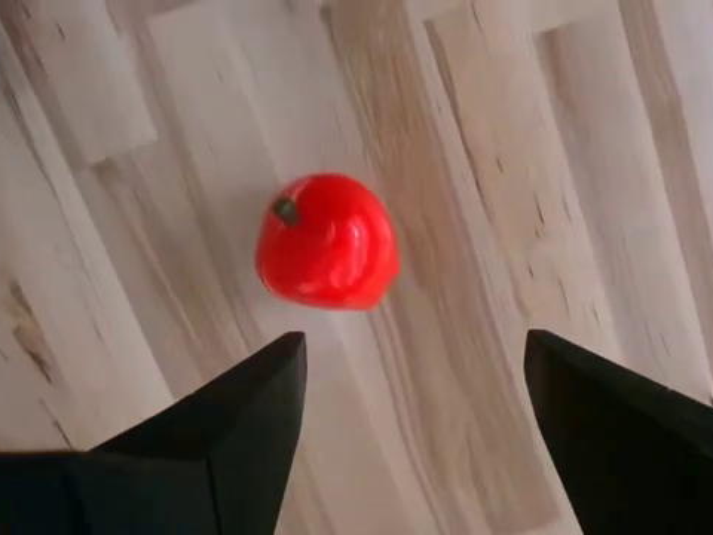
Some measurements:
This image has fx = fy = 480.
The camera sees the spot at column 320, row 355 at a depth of 242 mm.
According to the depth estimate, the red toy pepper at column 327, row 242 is 181 mm from the camera.
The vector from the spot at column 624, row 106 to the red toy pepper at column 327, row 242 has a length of 164 mm.
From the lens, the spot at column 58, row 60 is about 220 mm away.
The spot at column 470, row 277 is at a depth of 238 mm.
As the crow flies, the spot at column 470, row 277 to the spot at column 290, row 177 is 100 mm.
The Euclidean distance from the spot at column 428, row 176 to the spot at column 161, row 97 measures 129 mm.
